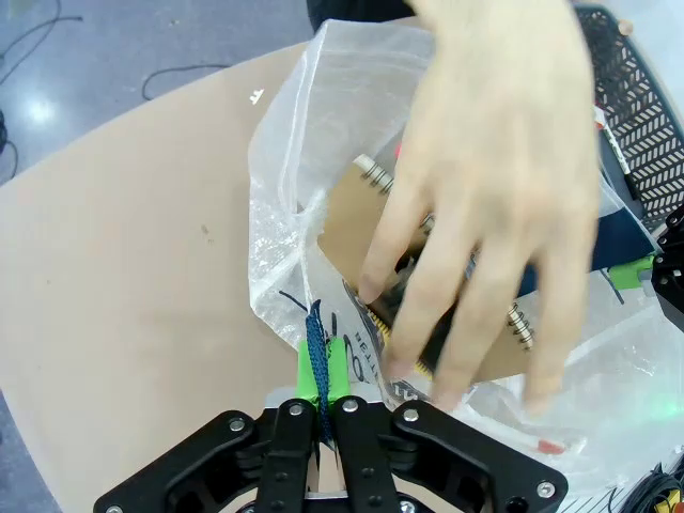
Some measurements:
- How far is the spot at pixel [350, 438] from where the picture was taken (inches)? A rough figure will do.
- The spot at pixel [350, 438] sits about 4 inches away.
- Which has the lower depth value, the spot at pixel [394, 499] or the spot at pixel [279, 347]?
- The closer one is the spot at pixel [394, 499].
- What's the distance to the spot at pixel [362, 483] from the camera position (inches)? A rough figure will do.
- 3 inches.
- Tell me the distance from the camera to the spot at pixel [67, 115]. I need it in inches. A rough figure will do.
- 49 inches from the camera.
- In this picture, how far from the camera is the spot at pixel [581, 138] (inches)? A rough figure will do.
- Depth: 5 inches.
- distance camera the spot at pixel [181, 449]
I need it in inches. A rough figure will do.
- 3 inches or so.
